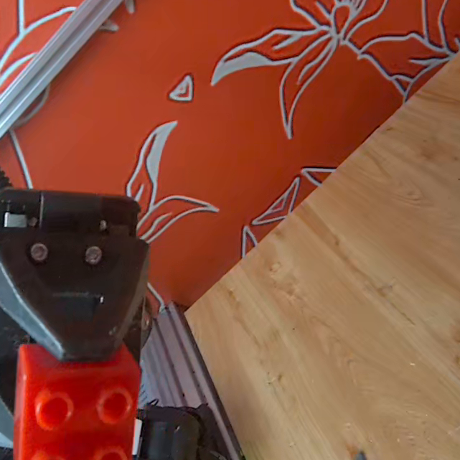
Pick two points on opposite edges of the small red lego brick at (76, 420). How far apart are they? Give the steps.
Physical size ≈ 3.1 cm
Endpoints: (14, 418), (135, 422)
Apparent size = √((135 - 14)² + (422 - 418)²) = 121 px
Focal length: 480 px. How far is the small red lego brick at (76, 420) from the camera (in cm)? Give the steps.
Depth = focal length × physical size / apparent size = 480 × 3.1 / 121 = 12.3 cm
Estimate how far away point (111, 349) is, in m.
0.133
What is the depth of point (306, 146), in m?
0.817
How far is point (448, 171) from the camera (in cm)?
64.2
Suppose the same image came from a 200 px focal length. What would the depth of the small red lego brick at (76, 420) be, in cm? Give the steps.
Depth = focal length × physical size / apparent size = 200 × 3.1 / 121 = 5.1 cm
